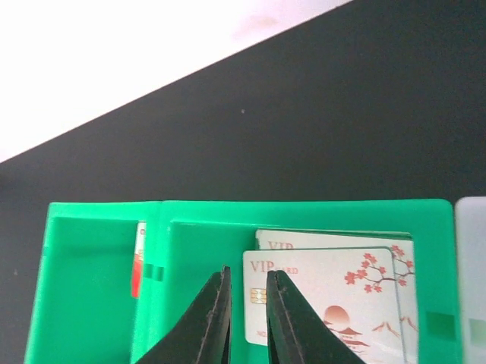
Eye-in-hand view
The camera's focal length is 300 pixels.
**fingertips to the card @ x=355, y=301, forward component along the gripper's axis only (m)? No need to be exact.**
0.04 m

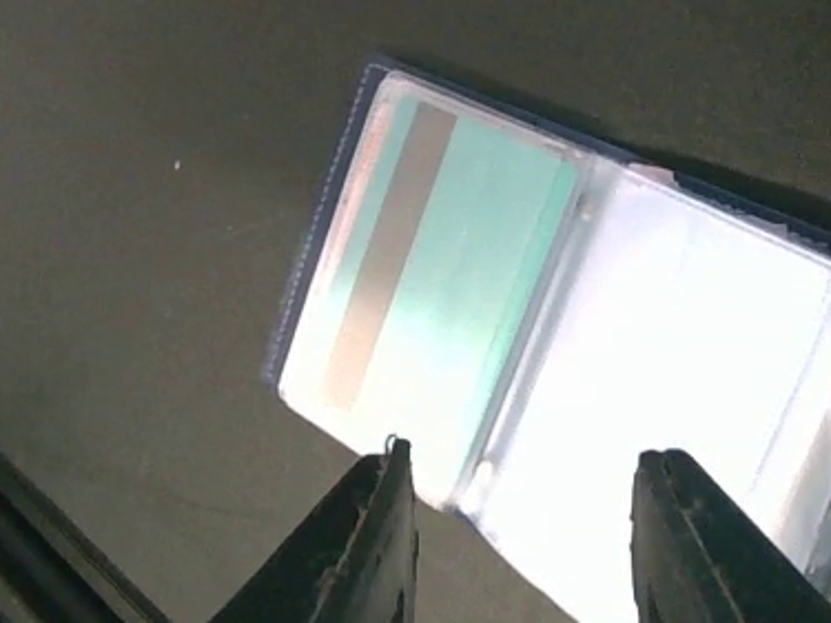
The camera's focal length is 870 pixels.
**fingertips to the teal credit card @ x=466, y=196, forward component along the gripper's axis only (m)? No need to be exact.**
0.12 m

